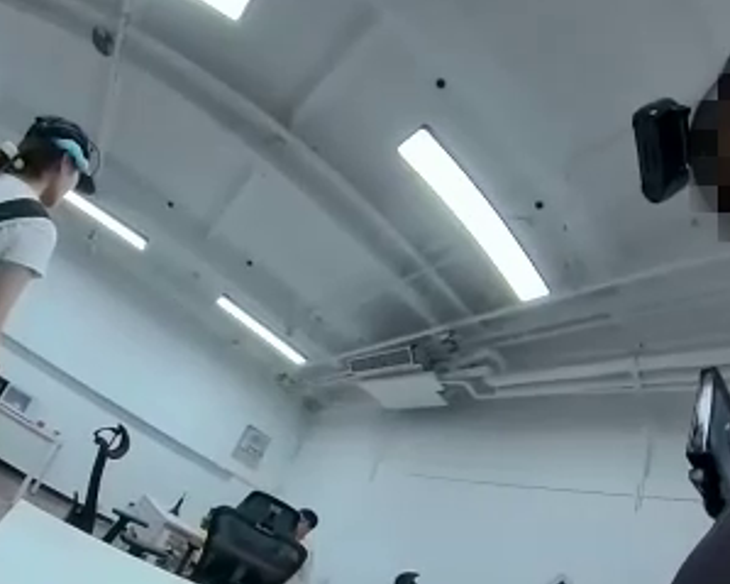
The spot at pixel (57, 328): less than 1m from camera?
A. No
B. Yes
A
how far away is the spot at pixel (220, 279) from the camera in this shot
A. 4.01m
B. 1.94m
A
Along the viewing direction, how far away is the spot at pixel (518, 428)?
A. 3.22m
B. 1.98m
A
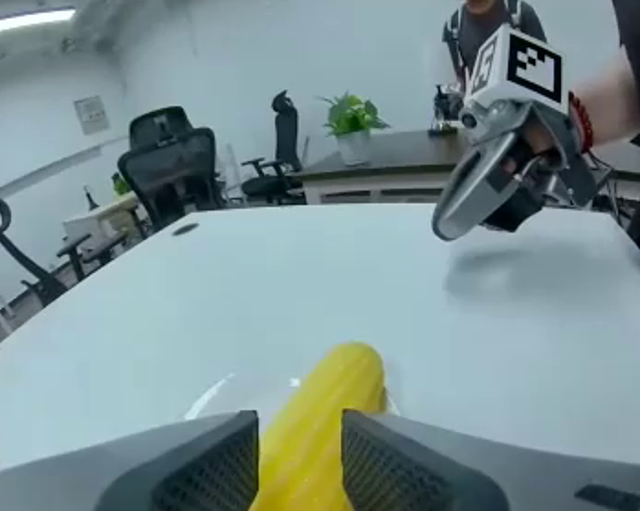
The corn cob at pixel (329, 398): less than 0.07m from camera?
A. No
B. Yes
A
how far away is the spot at pixel (178, 244) from the camera in this shot
A. 0.18m
B. 0.31m
C. 0.11m
D. 0.53m
D
Along the viewing direction, how far away is the spot at pixel (351, 147)?
A. 0.82m
B. 0.21m
C. 0.33m
D. 0.52m
A
